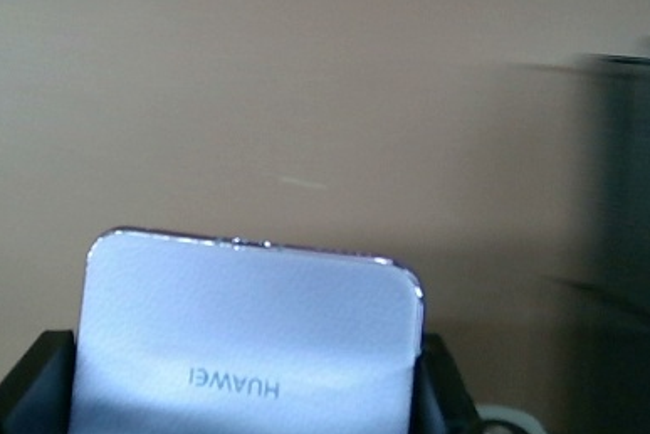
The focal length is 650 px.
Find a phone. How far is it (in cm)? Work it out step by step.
Location: (242, 386)
Edge pixels: (76, 372), (410, 401)
Apparent size = √((410 − 76)² + (401 − 372)²) = 335 px
Real size ≈ 7.6 cm
Distance from the camera = focal length × real size ÷ apparent size = 650 × 7.6 ÷ 335 = 14.7 cm
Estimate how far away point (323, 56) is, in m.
0.377
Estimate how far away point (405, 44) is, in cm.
38.2
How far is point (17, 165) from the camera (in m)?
0.357
